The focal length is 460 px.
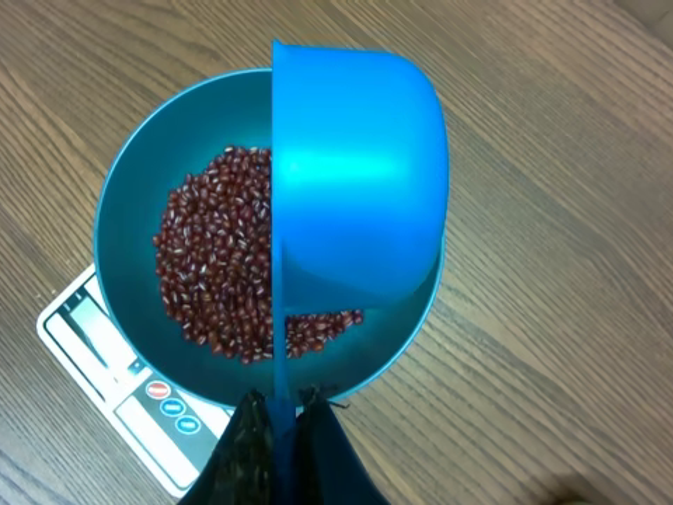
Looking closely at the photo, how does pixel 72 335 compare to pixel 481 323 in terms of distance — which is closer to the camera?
pixel 72 335

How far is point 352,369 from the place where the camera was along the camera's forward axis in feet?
0.742

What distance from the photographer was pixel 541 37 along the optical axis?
1.188ft

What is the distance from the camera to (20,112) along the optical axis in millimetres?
314

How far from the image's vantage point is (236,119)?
0.837ft

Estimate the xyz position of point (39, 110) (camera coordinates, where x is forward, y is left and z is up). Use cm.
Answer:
(31.5, 21.9, 10.5)

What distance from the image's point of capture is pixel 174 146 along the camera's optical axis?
244 millimetres

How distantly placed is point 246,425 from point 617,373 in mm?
334

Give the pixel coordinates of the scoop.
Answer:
(359, 167)

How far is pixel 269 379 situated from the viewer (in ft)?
0.804

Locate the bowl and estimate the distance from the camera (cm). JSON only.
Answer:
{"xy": [126, 211], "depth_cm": 23.0}

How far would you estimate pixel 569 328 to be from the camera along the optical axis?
0.330 metres

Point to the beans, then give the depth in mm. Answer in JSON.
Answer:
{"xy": [209, 253], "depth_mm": 252}

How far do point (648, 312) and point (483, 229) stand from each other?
12.8cm

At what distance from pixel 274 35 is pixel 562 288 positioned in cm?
28.1

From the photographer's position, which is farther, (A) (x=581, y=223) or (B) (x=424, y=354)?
(A) (x=581, y=223)

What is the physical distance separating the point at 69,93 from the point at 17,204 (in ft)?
0.296

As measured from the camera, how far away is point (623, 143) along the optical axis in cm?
35.5

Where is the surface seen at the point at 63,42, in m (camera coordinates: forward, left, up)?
(0.324, 0.207, 0.159)

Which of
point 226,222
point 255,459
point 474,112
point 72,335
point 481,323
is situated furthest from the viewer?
point 474,112
